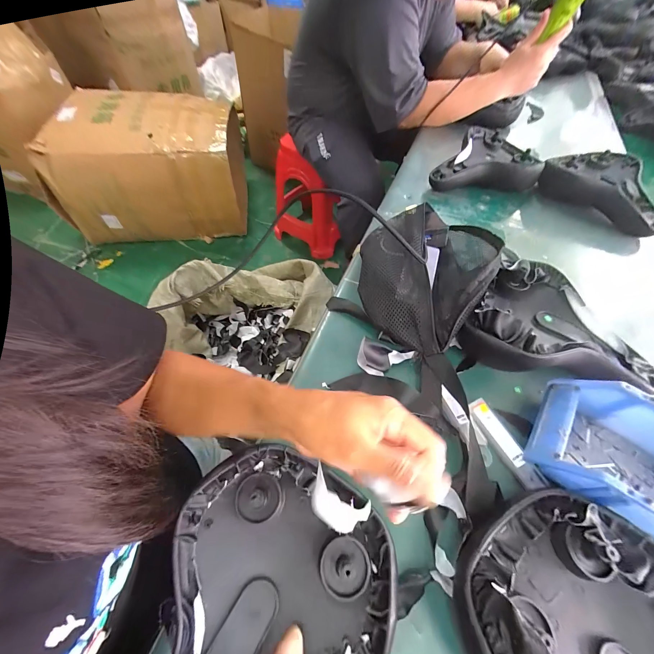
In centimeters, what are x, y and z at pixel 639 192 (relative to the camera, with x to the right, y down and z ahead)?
(63.5, -27.3, 57.4)

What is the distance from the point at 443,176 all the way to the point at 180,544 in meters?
0.731

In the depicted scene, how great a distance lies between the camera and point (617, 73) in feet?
3.596

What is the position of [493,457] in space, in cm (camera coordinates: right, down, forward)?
(19.1, 14.9, 32.4)

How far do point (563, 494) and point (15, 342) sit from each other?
430 mm

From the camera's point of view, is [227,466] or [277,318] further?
[277,318]

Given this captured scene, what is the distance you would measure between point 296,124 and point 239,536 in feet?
4.549

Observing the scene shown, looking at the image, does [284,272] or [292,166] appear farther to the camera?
[292,166]

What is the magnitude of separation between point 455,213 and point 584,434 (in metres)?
0.451

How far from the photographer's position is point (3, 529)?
5.10 inches

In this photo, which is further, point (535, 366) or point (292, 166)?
point (292, 166)

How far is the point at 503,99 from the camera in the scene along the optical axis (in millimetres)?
780

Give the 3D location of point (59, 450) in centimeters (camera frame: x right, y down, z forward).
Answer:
(-13.8, 6.3, 14.5)

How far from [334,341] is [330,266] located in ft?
4.086

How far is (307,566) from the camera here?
23.6 centimetres

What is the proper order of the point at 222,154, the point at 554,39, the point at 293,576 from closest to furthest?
the point at 293,576 → the point at 554,39 → the point at 222,154

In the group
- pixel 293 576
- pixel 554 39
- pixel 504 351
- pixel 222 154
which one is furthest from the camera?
pixel 222 154

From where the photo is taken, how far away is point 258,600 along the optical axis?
22.0 cm

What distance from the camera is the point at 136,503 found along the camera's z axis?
0.176 metres

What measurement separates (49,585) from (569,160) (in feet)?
3.162

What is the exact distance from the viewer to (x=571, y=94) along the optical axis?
3.768ft

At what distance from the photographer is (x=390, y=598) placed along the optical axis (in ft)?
0.700

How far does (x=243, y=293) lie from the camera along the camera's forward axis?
887mm
